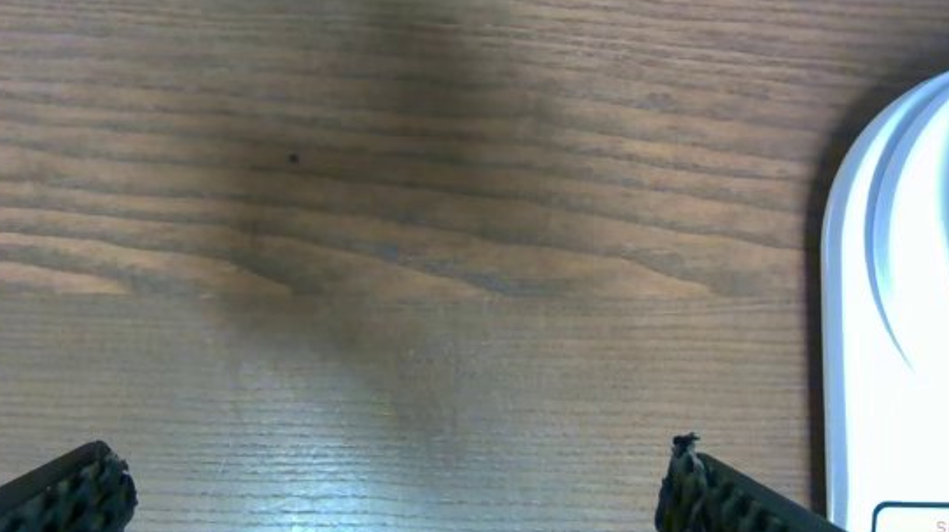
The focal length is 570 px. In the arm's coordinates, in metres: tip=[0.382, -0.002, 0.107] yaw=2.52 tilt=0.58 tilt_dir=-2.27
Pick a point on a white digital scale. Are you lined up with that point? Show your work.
White digital scale: pixel (890, 233)
Going straight down, the gripper lands at: (381, 412)
Error right in the image ≈ 0.172 m
Error up in the image ≈ 0.063 m
Image right, in the arm's axes = (cos(yaw), sin(yaw)) = (cos(2.52), sin(2.52)) = (-0.813, 0.582)
Image up, in the arm's axes = (-sin(yaw), cos(yaw)) = (-0.582, -0.813)
Move = error right × image right + error up × image up = 0.172 × (-0.813, 0.582) + 0.063 × (-0.582, -0.813) = (-0.177, 0.049) m
New position = tip + move = (0.382, -0.002) + (-0.177, 0.049) = (0.205, 0.047) m
Distance to move = √((-0.177)² + 0.049²) = 0.184 m
Lined up (within 0.02 m)? 0.184 ≥ 0.02, so no
